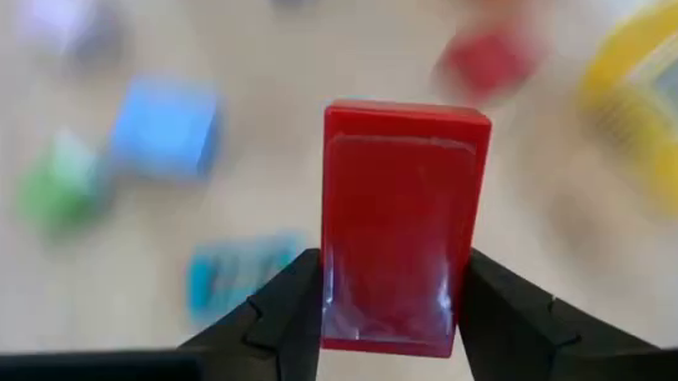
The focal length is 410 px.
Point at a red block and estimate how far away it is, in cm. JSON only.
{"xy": [403, 156], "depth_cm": 8.4}
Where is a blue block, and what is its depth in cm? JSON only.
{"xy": [165, 136], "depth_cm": 24.1}
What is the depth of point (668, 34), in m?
0.308
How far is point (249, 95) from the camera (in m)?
0.285
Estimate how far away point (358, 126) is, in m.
0.082
